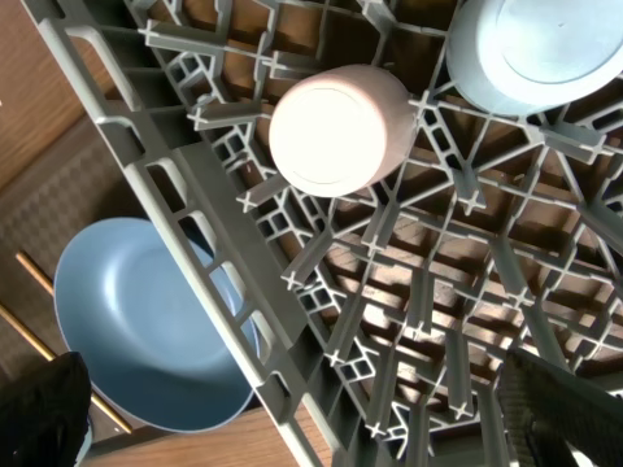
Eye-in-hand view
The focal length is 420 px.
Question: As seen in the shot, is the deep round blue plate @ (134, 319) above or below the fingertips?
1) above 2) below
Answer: 1

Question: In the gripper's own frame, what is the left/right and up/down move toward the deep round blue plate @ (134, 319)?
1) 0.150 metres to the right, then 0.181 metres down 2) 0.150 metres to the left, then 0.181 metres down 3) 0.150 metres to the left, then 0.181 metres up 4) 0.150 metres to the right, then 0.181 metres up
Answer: 2

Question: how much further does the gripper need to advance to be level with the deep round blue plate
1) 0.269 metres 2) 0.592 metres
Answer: 1

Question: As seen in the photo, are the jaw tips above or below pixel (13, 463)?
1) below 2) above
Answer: 2

